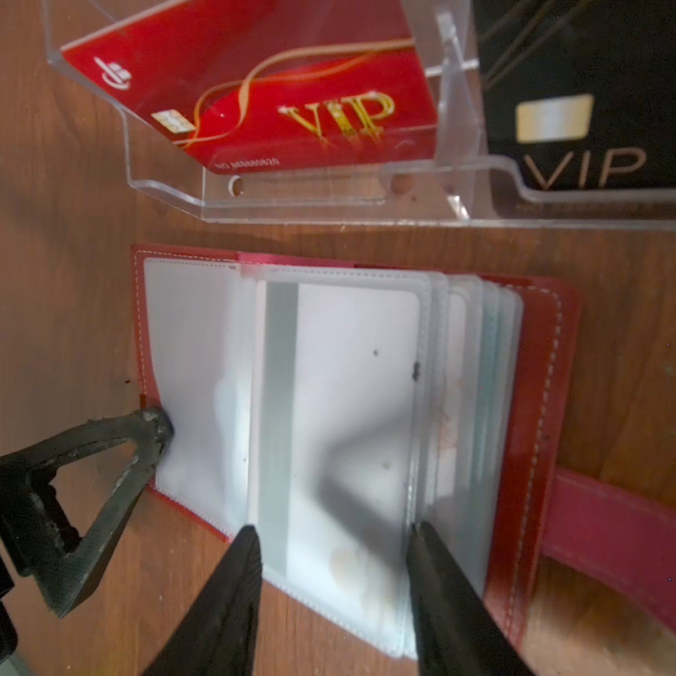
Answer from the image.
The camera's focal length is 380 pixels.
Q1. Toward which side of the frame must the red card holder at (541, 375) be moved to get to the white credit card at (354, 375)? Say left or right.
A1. Left.

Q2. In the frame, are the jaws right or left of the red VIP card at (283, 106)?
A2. Right.

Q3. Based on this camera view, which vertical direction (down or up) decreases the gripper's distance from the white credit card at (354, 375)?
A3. Up.

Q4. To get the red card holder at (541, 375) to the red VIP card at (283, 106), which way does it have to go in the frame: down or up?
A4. Up.

